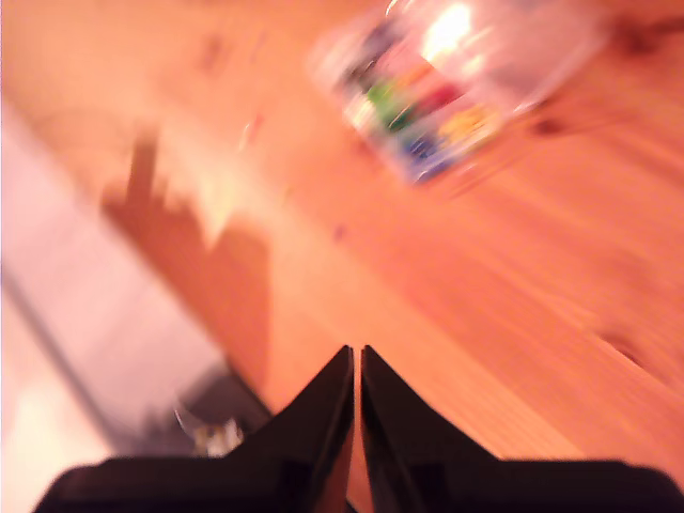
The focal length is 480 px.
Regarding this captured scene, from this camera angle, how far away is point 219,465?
57 mm

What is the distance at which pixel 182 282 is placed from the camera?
0.963ft

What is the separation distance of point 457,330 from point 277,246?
11.7cm

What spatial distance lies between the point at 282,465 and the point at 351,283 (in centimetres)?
21.2

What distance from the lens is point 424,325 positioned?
0.249m

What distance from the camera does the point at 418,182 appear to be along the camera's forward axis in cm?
28.0

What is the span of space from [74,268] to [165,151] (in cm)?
10.1

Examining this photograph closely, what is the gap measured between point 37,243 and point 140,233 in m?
0.079

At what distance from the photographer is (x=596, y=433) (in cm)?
21.1

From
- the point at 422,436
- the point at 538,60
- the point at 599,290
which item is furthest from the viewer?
the point at 538,60

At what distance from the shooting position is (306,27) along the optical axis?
1.233ft

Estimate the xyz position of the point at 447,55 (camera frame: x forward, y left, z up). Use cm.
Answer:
(33.0, -6.7, 13.8)

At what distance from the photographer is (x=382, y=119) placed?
1.000 feet

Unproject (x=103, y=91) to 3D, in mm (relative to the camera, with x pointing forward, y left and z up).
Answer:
(397, 201, 137)

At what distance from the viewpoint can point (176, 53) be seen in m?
0.398

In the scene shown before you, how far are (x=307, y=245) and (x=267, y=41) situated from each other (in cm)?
19.0

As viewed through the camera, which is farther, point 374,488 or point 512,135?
point 512,135

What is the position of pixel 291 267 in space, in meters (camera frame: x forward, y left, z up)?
(0.282, 0.034, -0.005)

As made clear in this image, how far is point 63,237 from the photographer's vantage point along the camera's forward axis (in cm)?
33.4

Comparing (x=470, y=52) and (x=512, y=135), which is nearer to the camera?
(x=512, y=135)

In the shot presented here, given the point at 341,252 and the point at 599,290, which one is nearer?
the point at 599,290

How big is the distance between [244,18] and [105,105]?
13.2 cm

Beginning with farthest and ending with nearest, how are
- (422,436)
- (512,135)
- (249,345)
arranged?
1. (512,135)
2. (249,345)
3. (422,436)
